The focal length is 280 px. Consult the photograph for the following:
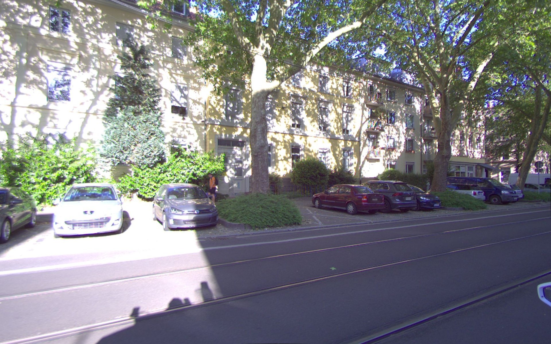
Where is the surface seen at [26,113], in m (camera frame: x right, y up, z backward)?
(-14.27, 3.28, -16.05)

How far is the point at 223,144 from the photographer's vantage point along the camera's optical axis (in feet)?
85.9

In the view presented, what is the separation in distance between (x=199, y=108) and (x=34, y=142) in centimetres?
999

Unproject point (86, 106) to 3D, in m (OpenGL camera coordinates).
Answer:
(-11.82, 4.00, -17.46)

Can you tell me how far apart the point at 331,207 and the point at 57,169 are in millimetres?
13571

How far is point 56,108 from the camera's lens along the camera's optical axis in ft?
54.9

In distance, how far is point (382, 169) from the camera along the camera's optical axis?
29.8 m

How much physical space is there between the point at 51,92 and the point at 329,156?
76.1 ft

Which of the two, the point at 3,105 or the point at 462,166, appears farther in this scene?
the point at 462,166

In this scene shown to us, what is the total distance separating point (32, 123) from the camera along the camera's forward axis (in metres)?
16.2

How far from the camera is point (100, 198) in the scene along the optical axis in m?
8.49

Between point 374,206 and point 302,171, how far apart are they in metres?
8.89

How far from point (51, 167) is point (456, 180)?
27.0 m

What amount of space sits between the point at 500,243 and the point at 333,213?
6784mm

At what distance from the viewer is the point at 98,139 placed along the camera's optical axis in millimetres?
15239

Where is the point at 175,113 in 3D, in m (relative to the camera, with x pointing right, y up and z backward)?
(-7.41, 4.25, -20.57)

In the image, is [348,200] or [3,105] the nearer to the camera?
[348,200]

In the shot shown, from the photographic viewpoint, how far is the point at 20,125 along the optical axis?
15906 millimetres

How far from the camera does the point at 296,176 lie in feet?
72.0

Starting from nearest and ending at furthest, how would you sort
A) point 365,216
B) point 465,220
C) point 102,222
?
1. point 102,222
2. point 465,220
3. point 365,216

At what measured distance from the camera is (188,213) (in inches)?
348

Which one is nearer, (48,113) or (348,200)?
(348,200)

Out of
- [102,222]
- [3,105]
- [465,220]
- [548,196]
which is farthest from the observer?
[548,196]
